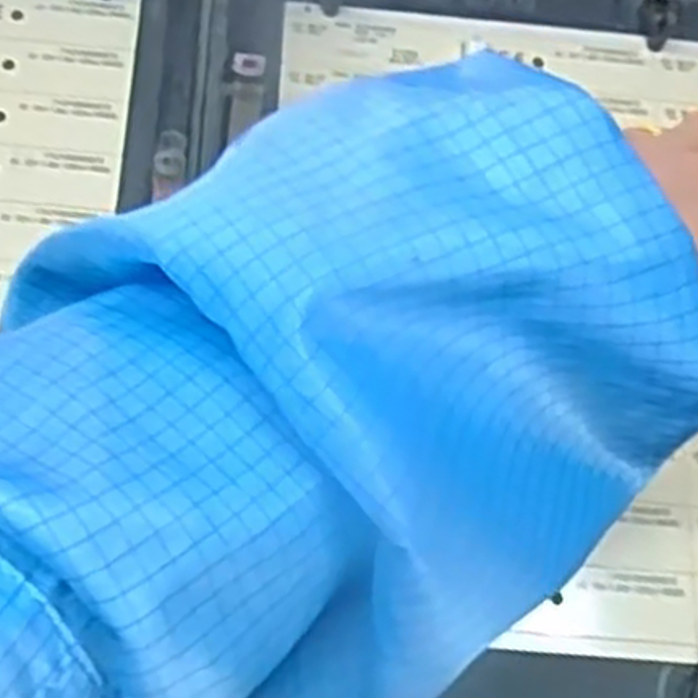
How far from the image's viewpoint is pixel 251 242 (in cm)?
20.4

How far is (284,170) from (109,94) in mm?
161

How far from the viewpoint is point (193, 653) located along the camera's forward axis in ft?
0.643

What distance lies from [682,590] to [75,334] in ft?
0.685

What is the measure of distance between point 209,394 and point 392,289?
4.2 centimetres

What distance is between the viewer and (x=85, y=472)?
19.0 cm

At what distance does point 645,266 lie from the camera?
222 millimetres

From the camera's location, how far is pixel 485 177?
0.728ft

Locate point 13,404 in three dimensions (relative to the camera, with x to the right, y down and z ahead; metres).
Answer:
(-0.063, 0.010, 0.204)

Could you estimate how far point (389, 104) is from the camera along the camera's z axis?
23.4 cm

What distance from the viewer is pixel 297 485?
0.210 metres

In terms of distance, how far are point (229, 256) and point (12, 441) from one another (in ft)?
0.171

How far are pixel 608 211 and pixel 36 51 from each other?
0.717 ft

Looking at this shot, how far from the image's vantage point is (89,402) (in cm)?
20.7

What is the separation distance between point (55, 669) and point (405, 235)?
100 millimetres

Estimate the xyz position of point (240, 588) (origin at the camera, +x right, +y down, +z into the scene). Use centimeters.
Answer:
(-2.0, 4.3, 20.0)

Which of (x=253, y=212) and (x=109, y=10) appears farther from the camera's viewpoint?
(x=109, y=10)

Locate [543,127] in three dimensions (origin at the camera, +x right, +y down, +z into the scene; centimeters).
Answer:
(3.9, -4.6, 22.9)

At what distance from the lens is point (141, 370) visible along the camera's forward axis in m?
0.216
